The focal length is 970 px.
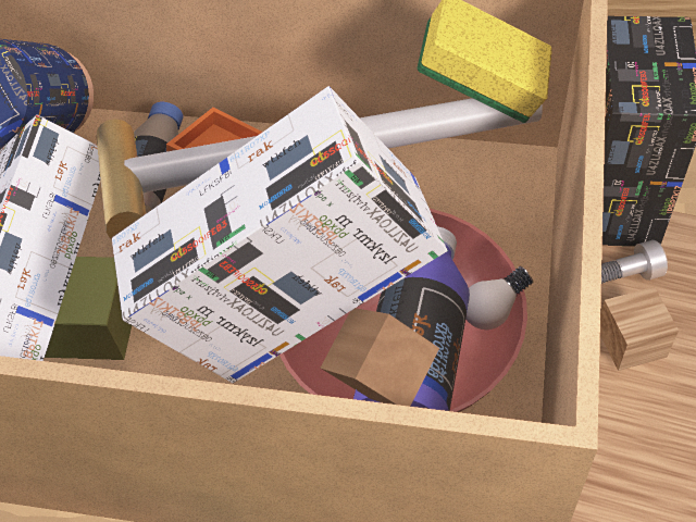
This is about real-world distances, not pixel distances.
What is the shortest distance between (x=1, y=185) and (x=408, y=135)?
28.8 cm

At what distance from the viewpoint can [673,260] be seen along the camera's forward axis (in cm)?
80.4

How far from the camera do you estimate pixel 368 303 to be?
2.589ft

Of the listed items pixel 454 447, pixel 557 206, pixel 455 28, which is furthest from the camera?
pixel 557 206

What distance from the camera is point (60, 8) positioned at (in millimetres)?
836

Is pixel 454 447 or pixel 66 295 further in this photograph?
pixel 66 295

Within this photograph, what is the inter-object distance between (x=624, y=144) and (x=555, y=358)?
0.171 meters

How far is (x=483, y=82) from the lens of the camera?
0.675 m

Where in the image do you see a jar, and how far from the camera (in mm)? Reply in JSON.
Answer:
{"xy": [2, 89], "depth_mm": 711}

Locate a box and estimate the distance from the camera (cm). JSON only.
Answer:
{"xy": [648, 124], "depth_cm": 69.3}

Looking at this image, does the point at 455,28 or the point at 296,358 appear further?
the point at 296,358

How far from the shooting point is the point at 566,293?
629 millimetres

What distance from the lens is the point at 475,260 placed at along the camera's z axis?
2.540 feet

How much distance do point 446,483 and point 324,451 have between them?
0.235ft

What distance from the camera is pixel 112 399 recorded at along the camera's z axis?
0.529 meters

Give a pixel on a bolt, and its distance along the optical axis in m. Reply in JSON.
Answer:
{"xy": [638, 262], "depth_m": 0.778}

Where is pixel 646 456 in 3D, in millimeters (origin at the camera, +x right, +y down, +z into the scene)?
(217, 142, 709)

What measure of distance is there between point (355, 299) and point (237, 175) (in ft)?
0.349

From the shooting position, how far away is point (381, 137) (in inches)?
27.09

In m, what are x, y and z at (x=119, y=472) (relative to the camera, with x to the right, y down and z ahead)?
(-0.146, 0.135, 0.623)
